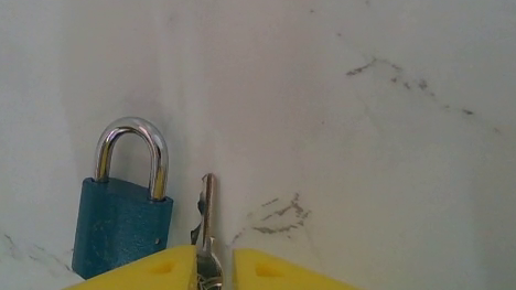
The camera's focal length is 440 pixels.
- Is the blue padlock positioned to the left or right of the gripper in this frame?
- left
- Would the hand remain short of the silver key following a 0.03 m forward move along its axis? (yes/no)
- no
